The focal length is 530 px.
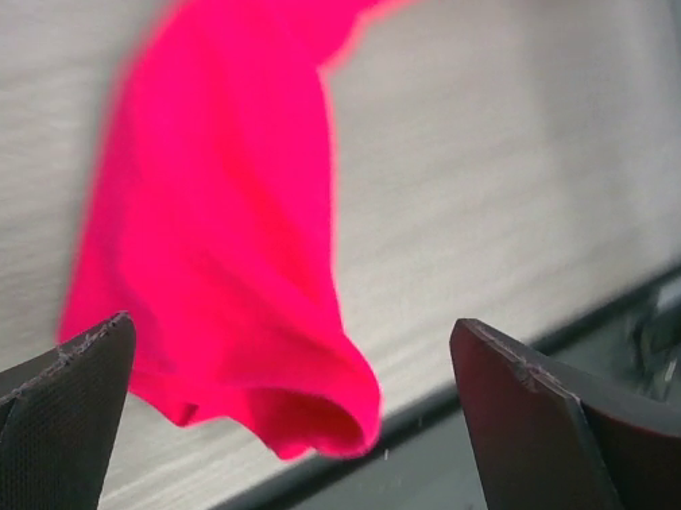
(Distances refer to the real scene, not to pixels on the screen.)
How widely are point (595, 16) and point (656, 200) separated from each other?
14.6cm

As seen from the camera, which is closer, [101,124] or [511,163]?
[101,124]

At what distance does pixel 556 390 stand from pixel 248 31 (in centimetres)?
22.1

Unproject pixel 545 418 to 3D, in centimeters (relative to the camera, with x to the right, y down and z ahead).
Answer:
(3.7, 3.0, 9.8)

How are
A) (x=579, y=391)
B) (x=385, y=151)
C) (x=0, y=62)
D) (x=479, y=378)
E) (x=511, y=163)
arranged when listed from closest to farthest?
(x=579, y=391)
(x=479, y=378)
(x=0, y=62)
(x=385, y=151)
(x=511, y=163)

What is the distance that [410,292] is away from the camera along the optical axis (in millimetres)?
321

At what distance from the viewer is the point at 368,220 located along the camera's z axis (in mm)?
311

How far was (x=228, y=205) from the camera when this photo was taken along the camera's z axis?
0.249m

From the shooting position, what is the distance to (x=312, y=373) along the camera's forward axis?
0.256 m

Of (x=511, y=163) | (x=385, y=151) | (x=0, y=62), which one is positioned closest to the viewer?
(x=0, y=62)

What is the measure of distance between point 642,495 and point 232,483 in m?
0.235

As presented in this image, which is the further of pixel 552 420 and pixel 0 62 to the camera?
pixel 0 62

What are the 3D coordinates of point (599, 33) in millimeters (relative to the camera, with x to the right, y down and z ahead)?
(191, -164, 404)

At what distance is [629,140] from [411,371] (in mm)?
252

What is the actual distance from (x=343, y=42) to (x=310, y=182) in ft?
0.286

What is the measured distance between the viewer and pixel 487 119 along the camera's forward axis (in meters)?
0.353

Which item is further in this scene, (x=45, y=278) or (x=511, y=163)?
(x=511, y=163)

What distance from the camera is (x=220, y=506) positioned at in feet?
0.866

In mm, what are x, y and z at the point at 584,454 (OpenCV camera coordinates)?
(39, 32, 85)

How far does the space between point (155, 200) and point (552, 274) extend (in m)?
0.268

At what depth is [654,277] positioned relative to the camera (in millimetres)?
417

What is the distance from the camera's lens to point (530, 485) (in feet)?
0.339

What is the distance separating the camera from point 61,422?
9.9 cm
